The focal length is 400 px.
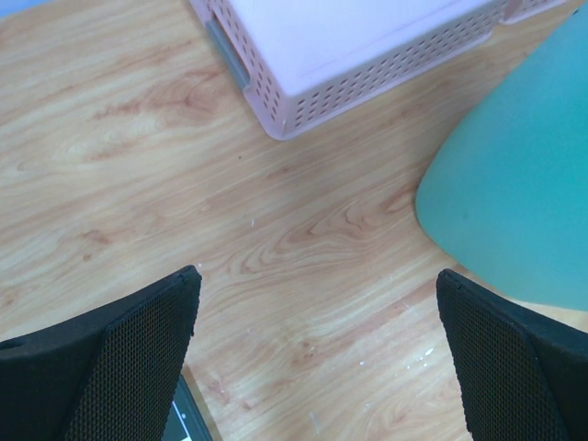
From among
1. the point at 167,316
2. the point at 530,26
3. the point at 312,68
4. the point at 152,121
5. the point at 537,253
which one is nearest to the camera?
the point at 167,316

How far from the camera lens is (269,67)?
0.33 m

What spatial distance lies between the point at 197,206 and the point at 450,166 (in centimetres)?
23.8

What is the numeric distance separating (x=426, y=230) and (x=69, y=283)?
1.128ft

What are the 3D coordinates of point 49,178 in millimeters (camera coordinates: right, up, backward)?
(-230, 39, -386)

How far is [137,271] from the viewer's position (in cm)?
38.0

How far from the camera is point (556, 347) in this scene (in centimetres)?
7.2

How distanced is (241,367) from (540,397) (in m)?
0.33

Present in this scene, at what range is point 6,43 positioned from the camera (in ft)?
1.32

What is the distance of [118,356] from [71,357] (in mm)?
18

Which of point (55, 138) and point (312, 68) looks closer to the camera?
point (312, 68)

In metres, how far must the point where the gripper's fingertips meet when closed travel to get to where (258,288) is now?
0.24

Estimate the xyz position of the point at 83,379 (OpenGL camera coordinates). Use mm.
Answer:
(-41, -31, -79)

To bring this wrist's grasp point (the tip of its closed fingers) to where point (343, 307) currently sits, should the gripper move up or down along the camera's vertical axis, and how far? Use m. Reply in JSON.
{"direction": "down", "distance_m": 0.066}

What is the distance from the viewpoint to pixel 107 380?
8.8cm

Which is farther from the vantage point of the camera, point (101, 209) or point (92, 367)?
point (101, 209)

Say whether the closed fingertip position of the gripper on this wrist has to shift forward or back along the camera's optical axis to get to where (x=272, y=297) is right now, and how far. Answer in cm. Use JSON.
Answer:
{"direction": "forward", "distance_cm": 23.7}

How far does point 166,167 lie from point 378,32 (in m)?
0.23

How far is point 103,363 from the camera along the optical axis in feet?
0.28

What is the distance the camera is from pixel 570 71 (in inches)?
7.27

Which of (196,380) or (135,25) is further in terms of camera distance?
(135,25)

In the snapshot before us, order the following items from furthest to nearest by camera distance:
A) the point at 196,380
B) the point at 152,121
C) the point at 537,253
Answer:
the point at 152,121 → the point at 196,380 → the point at 537,253

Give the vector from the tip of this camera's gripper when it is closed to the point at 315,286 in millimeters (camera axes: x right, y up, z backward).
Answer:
(13, -45, -242)

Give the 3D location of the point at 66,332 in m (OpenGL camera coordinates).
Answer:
(-0.049, -0.024, -0.088)

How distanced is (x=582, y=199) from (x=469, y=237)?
131 mm

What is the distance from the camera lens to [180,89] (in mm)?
410

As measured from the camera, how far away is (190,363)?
0.37 metres
